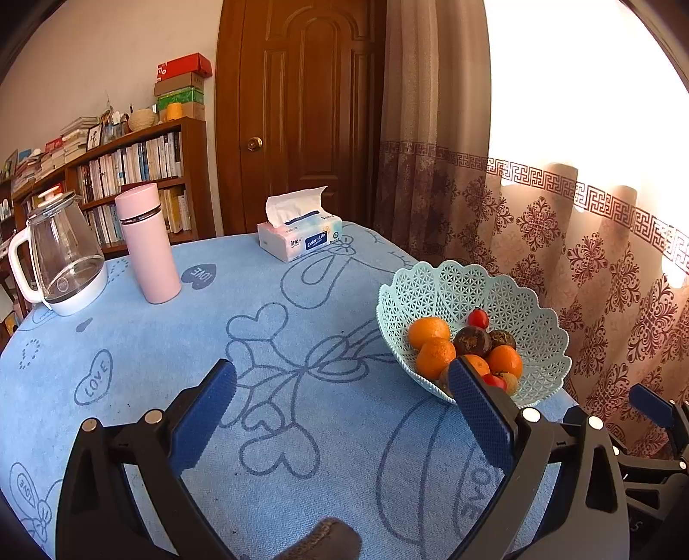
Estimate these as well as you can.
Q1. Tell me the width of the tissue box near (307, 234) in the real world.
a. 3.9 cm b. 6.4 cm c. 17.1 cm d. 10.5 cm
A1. b. 6.4 cm

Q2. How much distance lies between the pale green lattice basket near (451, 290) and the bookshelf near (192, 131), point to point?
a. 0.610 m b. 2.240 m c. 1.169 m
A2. c. 1.169 m

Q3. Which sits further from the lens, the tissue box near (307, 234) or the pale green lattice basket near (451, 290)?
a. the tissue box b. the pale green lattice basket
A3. a. the tissue box

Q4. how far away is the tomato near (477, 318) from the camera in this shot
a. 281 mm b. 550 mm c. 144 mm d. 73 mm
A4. a. 281 mm

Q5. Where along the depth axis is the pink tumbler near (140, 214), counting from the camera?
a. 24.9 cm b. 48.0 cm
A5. a. 24.9 cm

